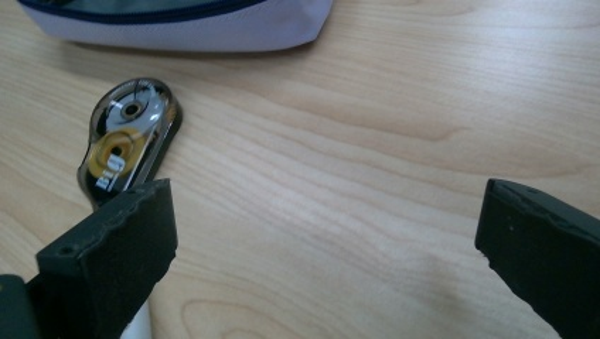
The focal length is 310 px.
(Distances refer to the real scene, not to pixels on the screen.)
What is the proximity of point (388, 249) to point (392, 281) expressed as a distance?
0.50 inches

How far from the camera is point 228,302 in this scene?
0.12 metres

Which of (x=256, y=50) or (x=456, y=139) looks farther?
(x=256, y=50)

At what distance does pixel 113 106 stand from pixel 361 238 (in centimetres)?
15.2

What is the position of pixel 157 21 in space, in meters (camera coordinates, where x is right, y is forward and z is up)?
(-0.079, 0.170, 0.082)

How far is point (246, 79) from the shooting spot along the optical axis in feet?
0.62

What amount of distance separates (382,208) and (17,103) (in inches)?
10.10

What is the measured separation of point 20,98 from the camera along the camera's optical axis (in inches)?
8.59

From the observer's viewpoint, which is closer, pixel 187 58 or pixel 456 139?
pixel 456 139

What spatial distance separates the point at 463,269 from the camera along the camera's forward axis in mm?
117

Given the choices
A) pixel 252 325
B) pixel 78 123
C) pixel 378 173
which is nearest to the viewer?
pixel 252 325

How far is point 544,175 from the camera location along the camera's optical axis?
0.426ft

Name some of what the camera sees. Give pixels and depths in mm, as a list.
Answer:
- yellow inner wheel (129,141): 160 mm

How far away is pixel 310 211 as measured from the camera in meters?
0.14

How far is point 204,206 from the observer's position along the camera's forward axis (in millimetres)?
149

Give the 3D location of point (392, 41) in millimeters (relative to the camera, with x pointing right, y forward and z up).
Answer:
(57, 187, 78)

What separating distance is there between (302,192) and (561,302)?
98 mm

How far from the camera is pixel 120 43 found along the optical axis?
196 mm
